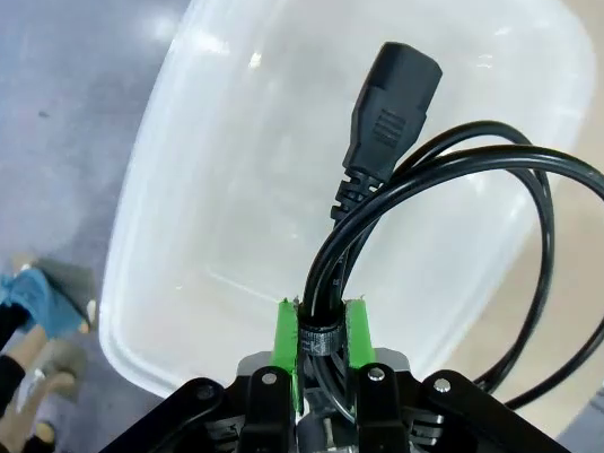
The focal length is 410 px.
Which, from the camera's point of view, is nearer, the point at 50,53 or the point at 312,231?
the point at 312,231

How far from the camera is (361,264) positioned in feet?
1.11

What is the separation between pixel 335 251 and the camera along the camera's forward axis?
12.8 cm

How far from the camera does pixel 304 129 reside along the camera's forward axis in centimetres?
29.6

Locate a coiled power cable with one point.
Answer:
(393, 114)

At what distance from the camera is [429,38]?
0.27 metres

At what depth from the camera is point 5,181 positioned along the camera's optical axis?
1.21 m

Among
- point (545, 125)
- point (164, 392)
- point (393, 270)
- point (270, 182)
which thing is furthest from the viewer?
point (393, 270)

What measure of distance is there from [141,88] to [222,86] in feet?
3.29

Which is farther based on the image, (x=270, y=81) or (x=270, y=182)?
(x=270, y=182)

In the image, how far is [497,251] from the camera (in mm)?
229

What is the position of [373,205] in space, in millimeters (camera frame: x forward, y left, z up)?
(124, -22, 7)

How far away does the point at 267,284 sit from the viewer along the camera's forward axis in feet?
1.12

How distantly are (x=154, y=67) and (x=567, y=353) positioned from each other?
1.20 metres

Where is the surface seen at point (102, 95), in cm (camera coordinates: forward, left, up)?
(112.1, 62.1, 40.0)

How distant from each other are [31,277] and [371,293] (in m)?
1.40

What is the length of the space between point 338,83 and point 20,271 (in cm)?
153.5

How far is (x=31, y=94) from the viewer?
1106 mm
